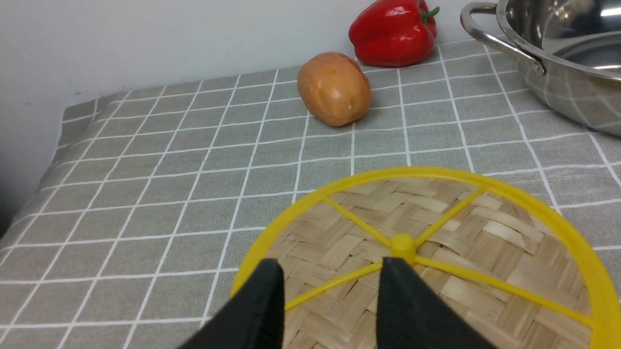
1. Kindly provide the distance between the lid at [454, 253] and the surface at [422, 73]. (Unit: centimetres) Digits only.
24.7
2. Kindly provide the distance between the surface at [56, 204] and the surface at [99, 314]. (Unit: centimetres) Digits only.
14.9
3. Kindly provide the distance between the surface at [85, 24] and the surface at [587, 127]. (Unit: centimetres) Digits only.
51.9
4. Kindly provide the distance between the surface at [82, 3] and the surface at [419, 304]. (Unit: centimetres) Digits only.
55.5
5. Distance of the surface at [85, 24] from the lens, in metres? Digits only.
0.541
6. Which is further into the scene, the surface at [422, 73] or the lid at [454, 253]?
surface at [422, 73]
